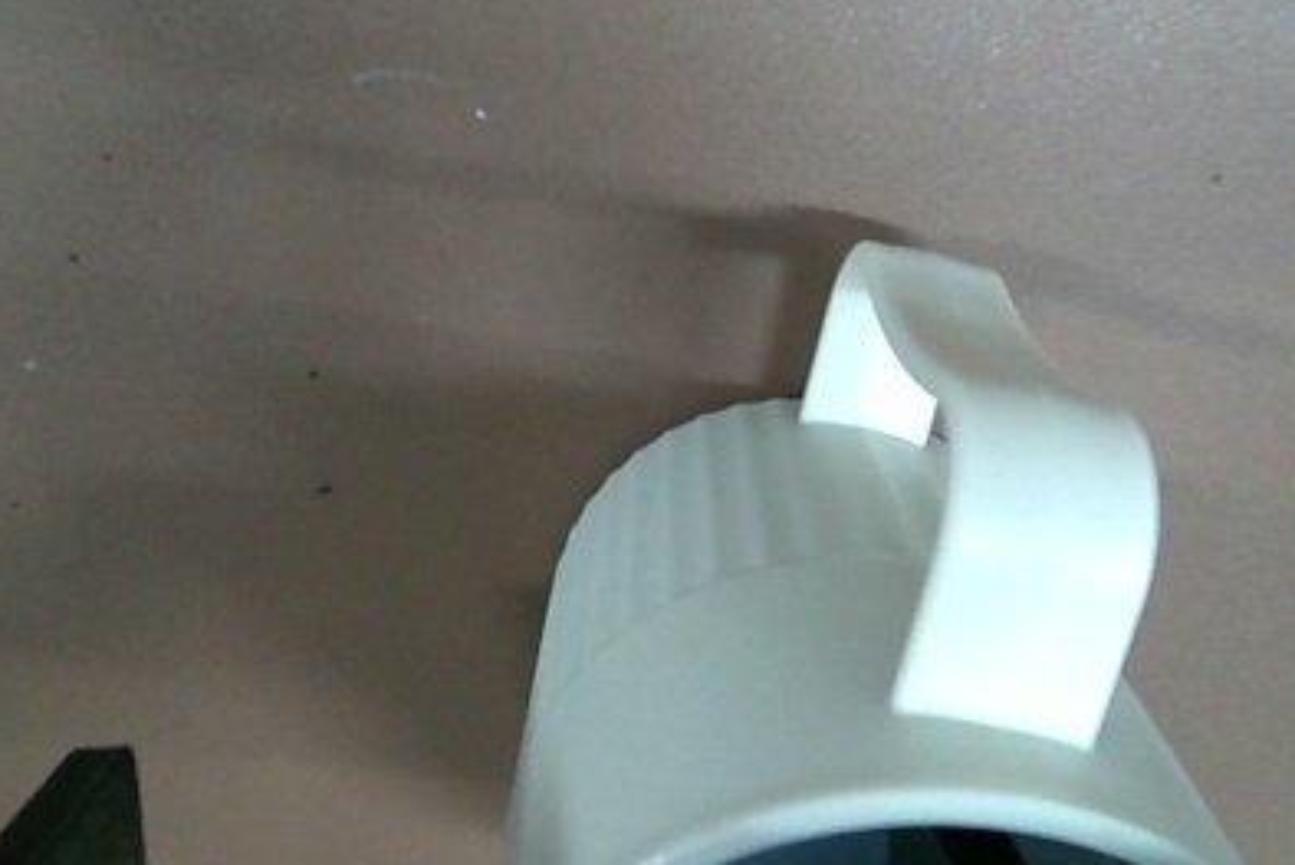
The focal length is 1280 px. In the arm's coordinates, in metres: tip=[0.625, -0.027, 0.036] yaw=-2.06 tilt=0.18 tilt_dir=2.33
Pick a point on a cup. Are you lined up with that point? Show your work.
Cup: pixel (764, 623)
Going straight down, the gripper lands at: (549, 589)
Gap right in the image ≈ 0.029 m
Gap up in the image ≈ 0.035 m, ignoring height (the point only appears below the landing spot because of the viewpoint)
Image right, in the arm's axes = (cos(yaw), sin(yaw)) = (cos(-2.06), sin(-2.06)) = (-0.470, -0.883)
Image up, in the arm's axes = (-sin(yaw), cos(yaw)) = (0.883, -0.470)
Move = gap right × image right + gap up × image up = 0.029 × (-0.470, -0.883) + 0.035 × (0.883, -0.470) = (0.017, -0.042) m
Target = tip + move = (0.625, -0.027) + (0.017, -0.042) = (0.642, -0.069) m
Length of the move = √(0.017² + (-0.042)²) = 0.045 m
Lined up (within 0.02 m)? 0.045 ≥ 0.02, so no
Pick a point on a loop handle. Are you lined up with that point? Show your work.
Loop handle: pixel (1020, 524)
Going straight down, the gripper lands at: (549, 589)
Gap right in the image ≈ 0.048 m
Gap up in the image ≈ 0.056 m
Image right, in the arm's axes = (cos(yaw), sin(yaw)) = (cos(-2.06), sin(-2.06)) = (-0.470, -0.883)
Image up, in the arm's axes = (-sin(yaw), cos(yaw)) = (0.883, -0.470)
Move = gap right × image right + gap up × image up = 0.048 × (-0.470, -0.883) + 0.056 × (0.883, -0.470) = (0.027, -0.069) m
Target = tip + move = (0.625, -0.027) + (0.027, -0.069) = (0.652, -0.096) m
Length of the move = √(0.027² + (-0.069)²) = 0.074 m
Lined up (within 0.02 m)? 0.074 ≥ 0.02, so no
